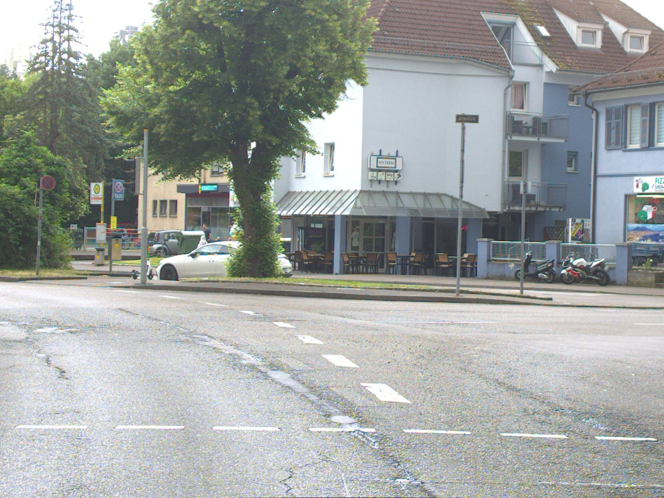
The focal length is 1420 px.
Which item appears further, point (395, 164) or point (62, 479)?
point (395, 164)

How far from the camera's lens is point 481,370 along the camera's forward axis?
1578 centimetres

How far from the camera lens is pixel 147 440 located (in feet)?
32.3

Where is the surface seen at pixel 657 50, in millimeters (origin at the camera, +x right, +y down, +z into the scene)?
(14590, -8807, 63519)

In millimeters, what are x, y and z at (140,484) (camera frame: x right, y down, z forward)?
(-1108, 1353, 8238)

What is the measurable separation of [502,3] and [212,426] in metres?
53.3

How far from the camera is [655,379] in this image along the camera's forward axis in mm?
15629

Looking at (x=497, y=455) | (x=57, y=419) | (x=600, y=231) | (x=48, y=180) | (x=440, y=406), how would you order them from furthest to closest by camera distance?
(x=600, y=231) > (x=48, y=180) > (x=440, y=406) > (x=57, y=419) > (x=497, y=455)

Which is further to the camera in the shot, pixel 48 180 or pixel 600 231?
pixel 600 231

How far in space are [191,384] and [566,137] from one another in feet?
155

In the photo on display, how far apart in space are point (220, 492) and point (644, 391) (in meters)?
7.23

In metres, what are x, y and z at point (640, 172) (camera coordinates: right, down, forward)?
(11.46, -2.83, 52.85)

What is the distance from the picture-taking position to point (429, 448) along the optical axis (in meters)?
9.86

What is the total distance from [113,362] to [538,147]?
152 feet

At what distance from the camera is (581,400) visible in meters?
13.2

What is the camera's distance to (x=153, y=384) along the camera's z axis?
13439 millimetres

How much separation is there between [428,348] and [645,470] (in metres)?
9.14

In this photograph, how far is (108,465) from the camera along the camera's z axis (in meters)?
8.87

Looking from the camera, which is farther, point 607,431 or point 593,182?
point 593,182

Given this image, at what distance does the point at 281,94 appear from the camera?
37520 millimetres

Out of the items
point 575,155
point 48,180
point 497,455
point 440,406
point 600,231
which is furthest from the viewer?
point 575,155

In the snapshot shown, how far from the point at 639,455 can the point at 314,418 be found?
2.68 meters

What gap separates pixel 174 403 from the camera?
11951 mm
